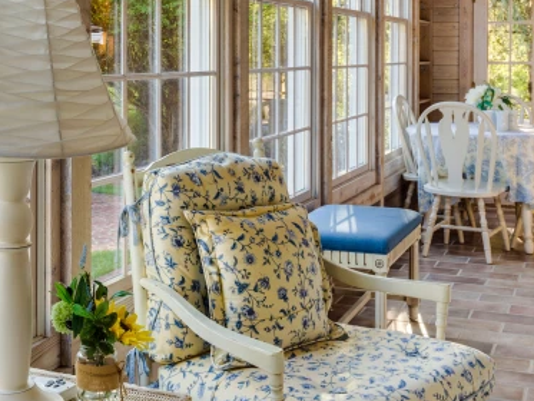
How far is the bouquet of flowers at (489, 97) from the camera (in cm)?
623.4
